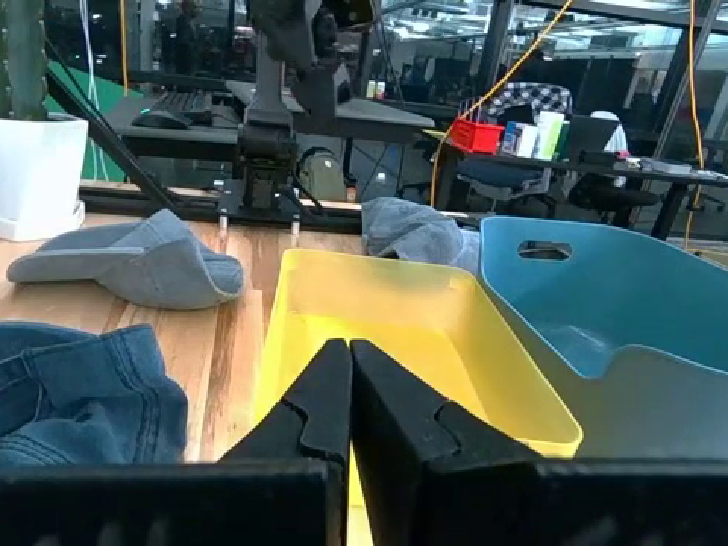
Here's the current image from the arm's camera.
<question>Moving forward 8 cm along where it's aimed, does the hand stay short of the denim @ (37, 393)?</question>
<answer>Yes.</answer>
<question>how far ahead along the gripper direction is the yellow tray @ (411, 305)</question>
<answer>14.1 in.</answer>
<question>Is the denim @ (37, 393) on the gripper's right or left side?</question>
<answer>Left.</answer>
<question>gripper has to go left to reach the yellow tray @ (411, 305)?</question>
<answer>No.</answer>
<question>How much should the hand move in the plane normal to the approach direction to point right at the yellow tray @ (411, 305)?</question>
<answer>3.8 in right / 5.9 in down.</answer>
